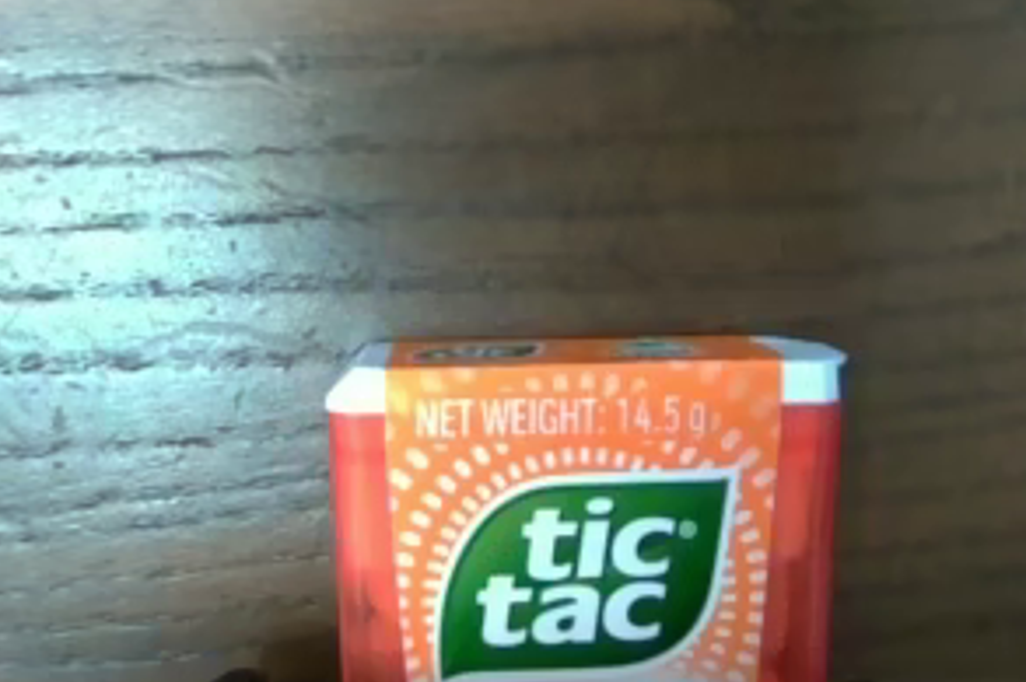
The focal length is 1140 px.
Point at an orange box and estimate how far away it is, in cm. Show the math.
Pixel: (579, 480)
Edge pixels: (344, 647), (824, 647)
Apparent size = 824 − 344 = 480 px
Actual size ≈ 3.4 cm
Depth = focal length × actual size / apparent size = 1140 × 3.4 / 480 = 8.1 cm
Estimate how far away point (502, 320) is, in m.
0.097
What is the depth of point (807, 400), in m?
0.079
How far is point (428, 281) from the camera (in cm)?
9.6
